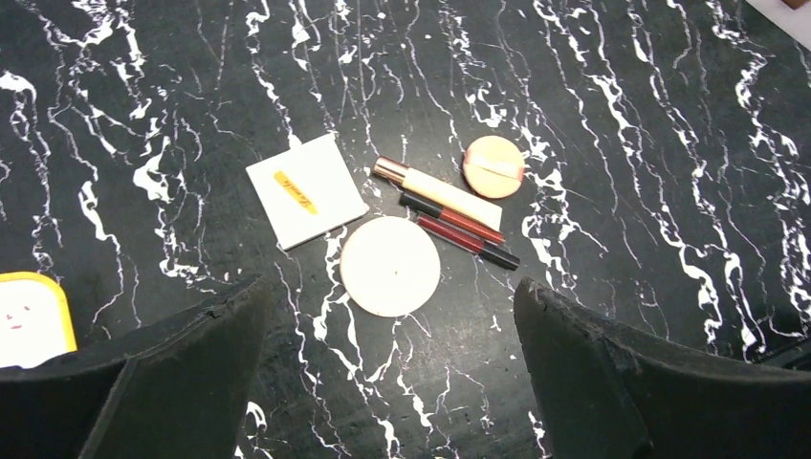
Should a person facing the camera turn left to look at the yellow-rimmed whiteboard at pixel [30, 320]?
no
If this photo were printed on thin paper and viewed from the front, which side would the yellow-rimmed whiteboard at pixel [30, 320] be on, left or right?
left
